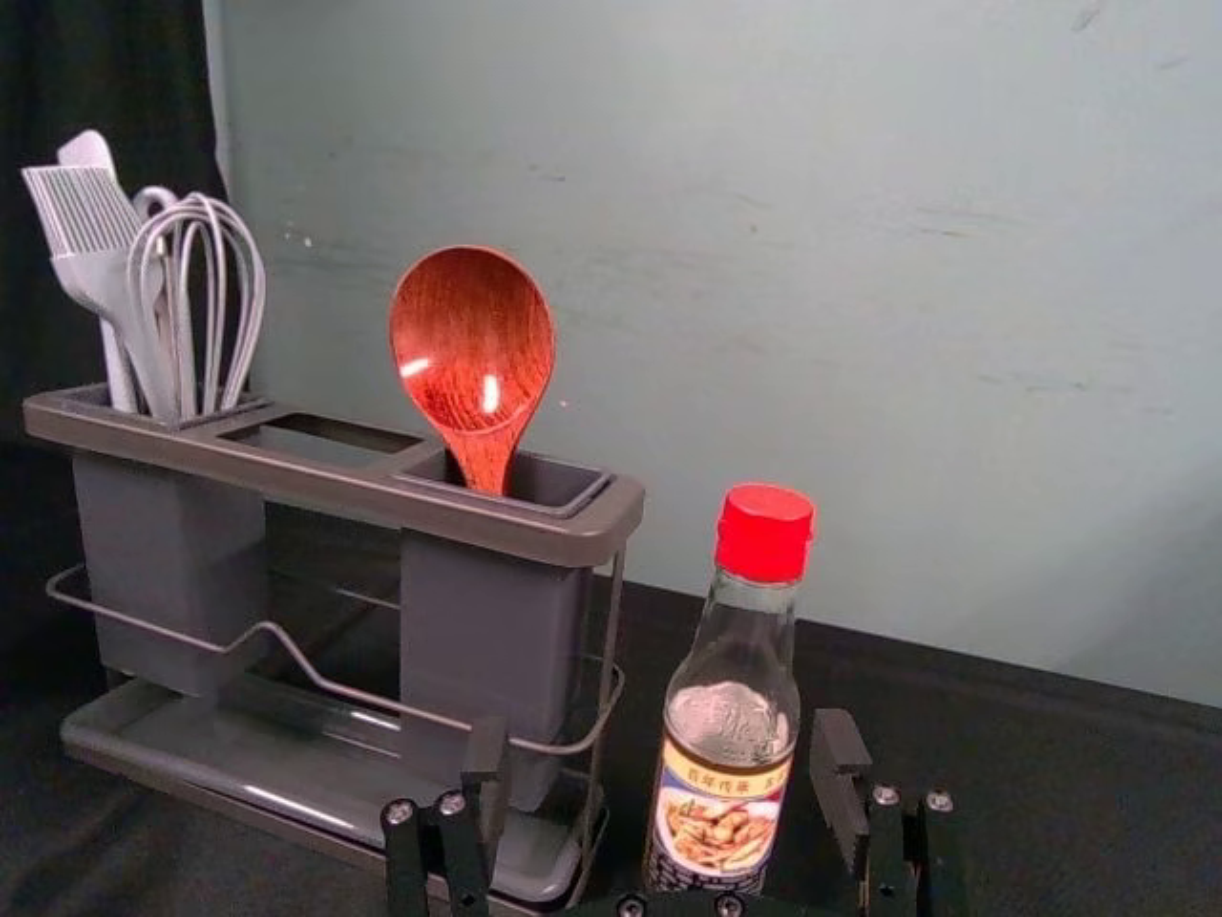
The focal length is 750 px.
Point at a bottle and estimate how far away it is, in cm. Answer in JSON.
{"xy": [732, 721], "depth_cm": 24.0}
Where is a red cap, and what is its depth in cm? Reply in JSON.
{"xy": [766, 530], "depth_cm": 22.5}
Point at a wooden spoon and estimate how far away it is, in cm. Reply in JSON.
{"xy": [472, 335], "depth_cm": 28.1}
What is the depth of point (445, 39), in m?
0.753
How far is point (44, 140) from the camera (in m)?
0.726
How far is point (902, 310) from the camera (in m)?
0.720
